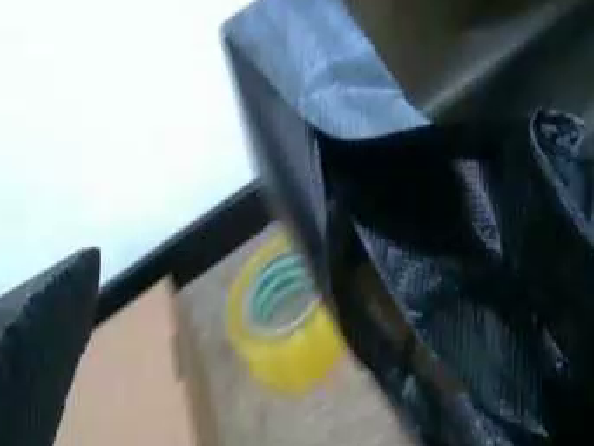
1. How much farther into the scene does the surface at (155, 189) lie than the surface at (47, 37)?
9.1 cm
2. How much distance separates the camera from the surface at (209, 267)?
66.9 cm
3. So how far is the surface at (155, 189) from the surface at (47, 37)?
16.0 cm
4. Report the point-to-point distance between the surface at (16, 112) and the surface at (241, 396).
31.0 cm
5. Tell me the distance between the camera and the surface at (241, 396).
53.5 cm
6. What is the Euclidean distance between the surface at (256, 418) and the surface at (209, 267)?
19.4 cm
